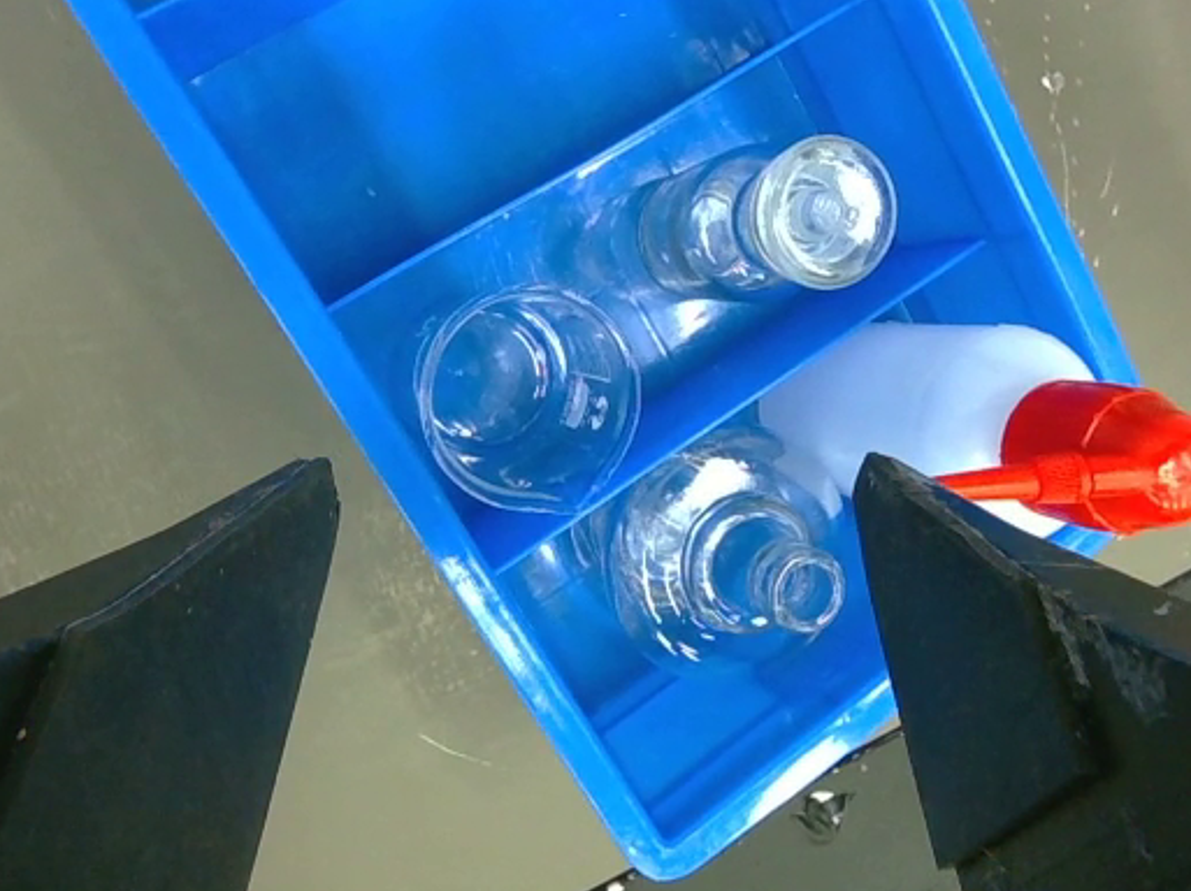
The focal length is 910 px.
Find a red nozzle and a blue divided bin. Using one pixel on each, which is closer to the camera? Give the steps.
Red nozzle: pixel (1101, 455), depth ~ 19.0 cm
Blue divided bin: pixel (405, 33), depth ~ 28.7 cm
Comparison: 19.0 < 28.7
Closer: red nozzle
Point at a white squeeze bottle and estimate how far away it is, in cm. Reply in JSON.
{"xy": [927, 397], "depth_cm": 23.7}
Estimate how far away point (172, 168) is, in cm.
27.5
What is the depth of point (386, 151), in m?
0.287
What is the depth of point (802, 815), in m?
0.340
